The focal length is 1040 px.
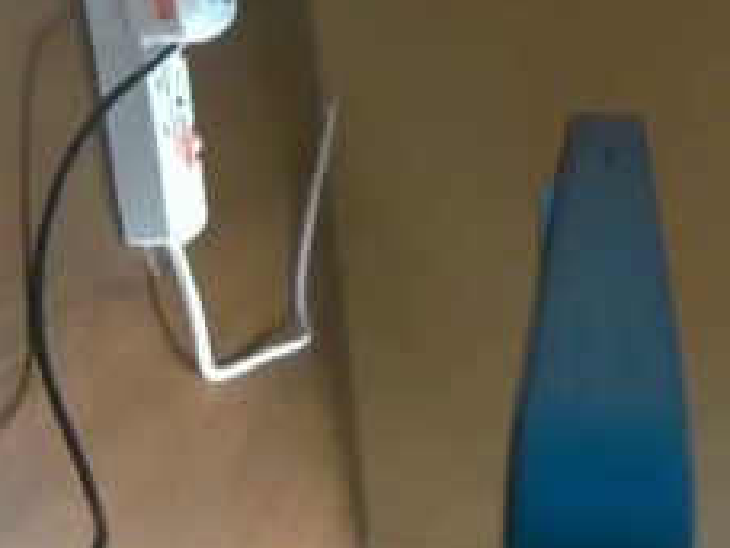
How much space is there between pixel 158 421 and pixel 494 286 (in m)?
0.414

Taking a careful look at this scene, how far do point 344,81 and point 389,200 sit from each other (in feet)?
0.353

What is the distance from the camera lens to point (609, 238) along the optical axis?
0.090 m

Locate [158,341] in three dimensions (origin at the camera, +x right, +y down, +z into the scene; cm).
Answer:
(-10.7, 3.7, 60.1)

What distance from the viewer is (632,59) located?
33.79 inches

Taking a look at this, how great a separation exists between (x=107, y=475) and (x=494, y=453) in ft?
1.669

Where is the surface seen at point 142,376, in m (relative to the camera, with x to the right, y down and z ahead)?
(-0.112, 0.055, 0.582)

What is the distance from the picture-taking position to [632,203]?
96mm

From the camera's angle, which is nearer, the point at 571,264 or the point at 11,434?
the point at 571,264

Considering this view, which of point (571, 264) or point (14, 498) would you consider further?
point (14, 498)

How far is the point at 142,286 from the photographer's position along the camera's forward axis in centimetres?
58.8

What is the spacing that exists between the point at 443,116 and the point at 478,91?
38 millimetres

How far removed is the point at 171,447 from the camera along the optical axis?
612 millimetres

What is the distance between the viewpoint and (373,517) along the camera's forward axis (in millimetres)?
1031

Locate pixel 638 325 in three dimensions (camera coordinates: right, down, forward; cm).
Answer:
(2.1, 0.4, 7.8)

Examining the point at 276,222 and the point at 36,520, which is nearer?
the point at 36,520

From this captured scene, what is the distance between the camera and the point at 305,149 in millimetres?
890

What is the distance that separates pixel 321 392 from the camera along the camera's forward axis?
2.981 ft

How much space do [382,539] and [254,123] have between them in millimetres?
459

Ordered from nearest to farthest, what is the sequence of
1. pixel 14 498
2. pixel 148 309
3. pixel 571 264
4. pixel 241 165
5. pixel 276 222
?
pixel 571 264, pixel 14 498, pixel 148 309, pixel 241 165, pixel 276 222

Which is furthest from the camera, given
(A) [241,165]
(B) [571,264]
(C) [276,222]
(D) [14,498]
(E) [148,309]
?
(C) [276,222]

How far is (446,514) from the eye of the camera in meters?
1.008

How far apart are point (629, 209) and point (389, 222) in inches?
33.79
